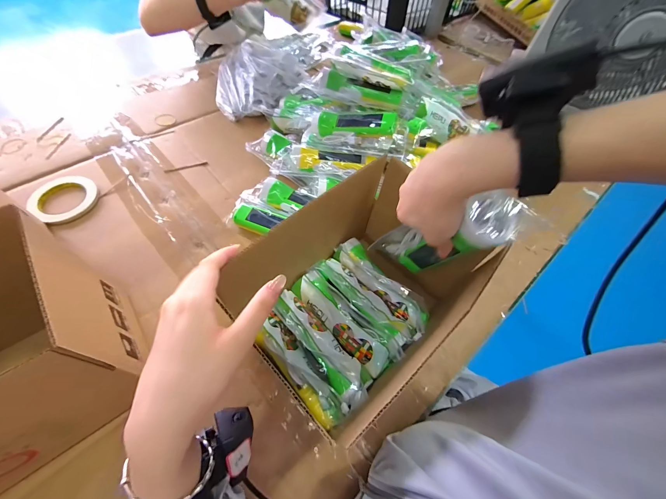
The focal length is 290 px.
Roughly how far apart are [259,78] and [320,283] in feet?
1.802

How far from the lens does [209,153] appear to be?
2.093 feet

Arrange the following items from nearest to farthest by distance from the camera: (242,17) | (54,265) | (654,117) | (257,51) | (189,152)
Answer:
(654,117) → (54,265) → (189,152) → (257,51) → (242,17)

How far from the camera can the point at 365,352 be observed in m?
0.379

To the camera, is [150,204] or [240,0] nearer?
[150,204]

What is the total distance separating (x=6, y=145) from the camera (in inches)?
24.21

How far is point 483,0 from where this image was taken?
1.073 meters

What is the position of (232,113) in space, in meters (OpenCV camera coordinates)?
(-0.239, -0.323, 0.685)

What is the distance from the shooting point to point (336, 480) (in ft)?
1.167

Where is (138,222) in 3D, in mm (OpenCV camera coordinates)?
(-360, -49, 536)

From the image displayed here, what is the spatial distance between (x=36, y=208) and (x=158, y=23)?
0.527 meters

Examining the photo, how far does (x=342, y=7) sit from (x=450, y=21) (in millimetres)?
418

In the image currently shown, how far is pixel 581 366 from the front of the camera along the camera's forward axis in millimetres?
211

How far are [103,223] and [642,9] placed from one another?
3.626ft

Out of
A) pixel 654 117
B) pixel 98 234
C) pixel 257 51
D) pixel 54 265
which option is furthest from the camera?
pixel 257 51

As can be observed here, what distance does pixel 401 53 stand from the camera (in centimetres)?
60.4

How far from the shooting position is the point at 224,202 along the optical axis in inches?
22.38

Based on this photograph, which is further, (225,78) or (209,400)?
(225,78)

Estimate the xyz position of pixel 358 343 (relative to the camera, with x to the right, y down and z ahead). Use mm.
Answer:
(33, 124, 379)

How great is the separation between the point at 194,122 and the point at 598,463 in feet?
2.761

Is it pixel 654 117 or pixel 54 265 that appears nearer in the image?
pixel 654 117

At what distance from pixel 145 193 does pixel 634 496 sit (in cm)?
71.1

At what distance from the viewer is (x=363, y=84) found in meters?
0.585
